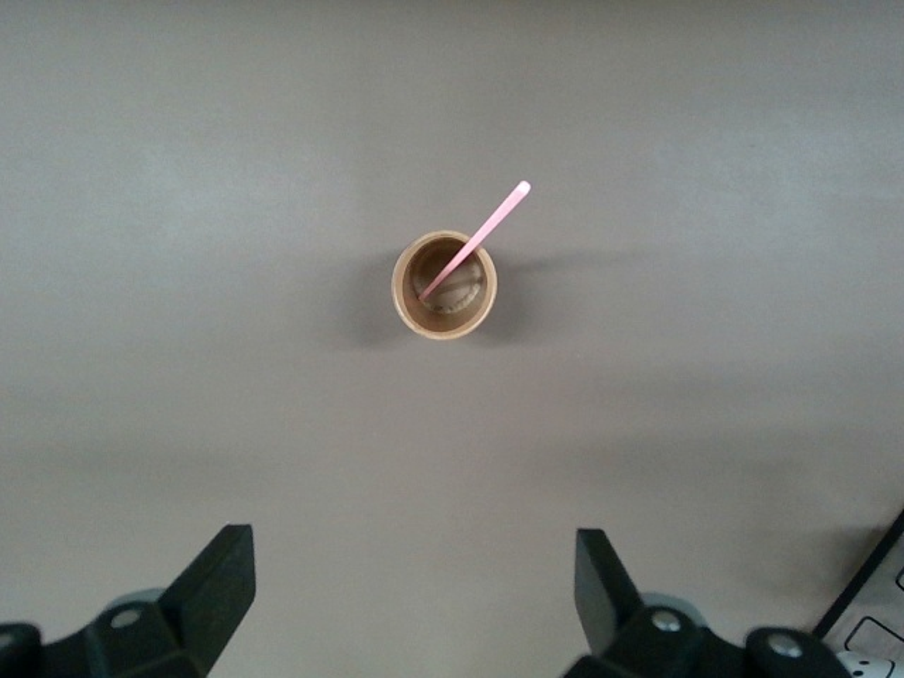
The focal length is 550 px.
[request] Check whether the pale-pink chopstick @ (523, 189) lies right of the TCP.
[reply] Yes.
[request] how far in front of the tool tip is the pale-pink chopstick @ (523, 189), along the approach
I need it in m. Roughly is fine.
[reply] Approximately 0.19 m.
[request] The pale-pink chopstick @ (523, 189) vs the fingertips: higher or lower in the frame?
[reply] Higher.
